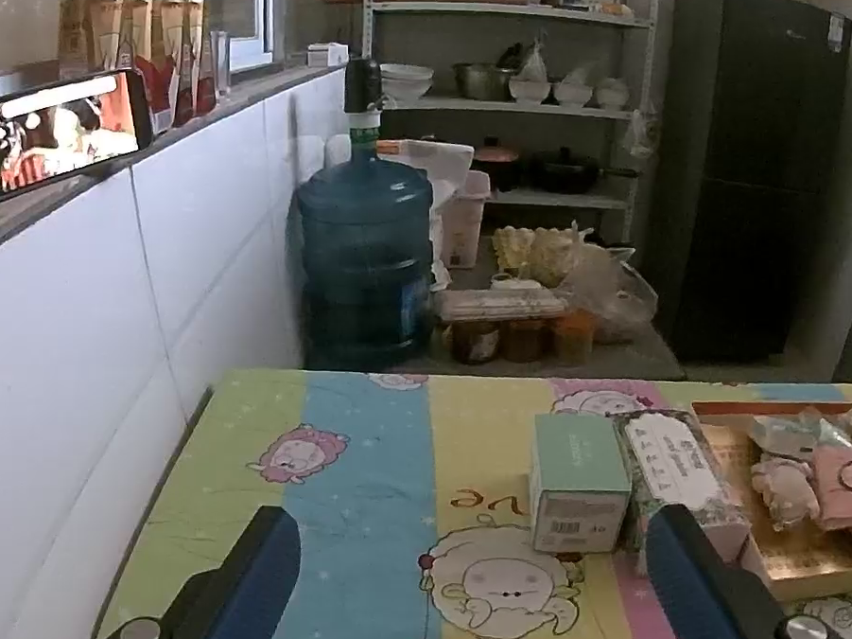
[request] Does the left side of the frame lie nearer to the dark fridge at x=756, y=59 than the right side does?
[reply] no
[request] A hand reaching in from which edge of the photo is more likely to knock the box at x=578, y=482, left or right?
[reply] right
